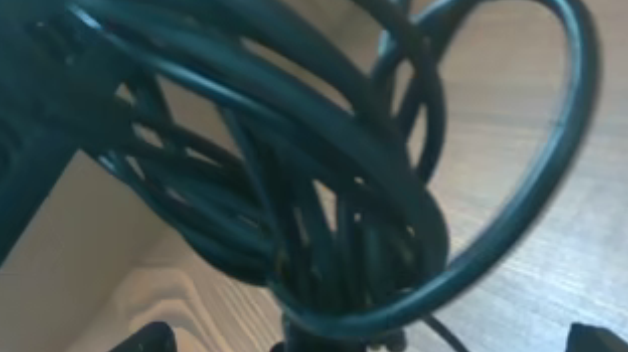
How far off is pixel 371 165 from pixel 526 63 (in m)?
0.600

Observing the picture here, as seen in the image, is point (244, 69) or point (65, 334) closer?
point (244, 69)

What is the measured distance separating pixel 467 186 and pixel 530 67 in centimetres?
15.2

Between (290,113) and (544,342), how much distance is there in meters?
0.400

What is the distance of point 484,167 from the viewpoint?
604 mm

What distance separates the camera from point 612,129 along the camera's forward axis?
52.3 cm

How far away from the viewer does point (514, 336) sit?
47.0cm

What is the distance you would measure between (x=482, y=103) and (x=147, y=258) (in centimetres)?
54.5

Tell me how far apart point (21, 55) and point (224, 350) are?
0.604 m

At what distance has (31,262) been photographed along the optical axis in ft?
3.022

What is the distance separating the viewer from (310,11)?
3.367ft

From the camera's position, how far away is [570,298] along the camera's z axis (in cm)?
45.6

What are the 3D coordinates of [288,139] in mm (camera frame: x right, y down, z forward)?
(-4, -6, 111)

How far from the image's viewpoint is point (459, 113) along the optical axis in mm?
683

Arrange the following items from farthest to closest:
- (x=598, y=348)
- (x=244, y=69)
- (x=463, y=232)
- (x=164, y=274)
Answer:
(x=164, y=274), (x=463, y=232), (x=244, y=69), (x=598, y=348)

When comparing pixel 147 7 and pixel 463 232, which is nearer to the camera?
pixel 147 7

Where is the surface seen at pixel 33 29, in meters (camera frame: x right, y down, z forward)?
(-0.054, -0.029, 0.130)

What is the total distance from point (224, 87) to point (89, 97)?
1.67 inches

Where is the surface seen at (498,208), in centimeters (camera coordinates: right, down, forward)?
(16.2, 2.8, 56.1)

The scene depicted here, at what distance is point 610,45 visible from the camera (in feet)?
1.921

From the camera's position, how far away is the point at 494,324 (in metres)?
0.487

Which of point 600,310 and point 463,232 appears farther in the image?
point 463,232

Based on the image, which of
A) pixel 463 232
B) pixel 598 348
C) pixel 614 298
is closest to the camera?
pixel 598 348
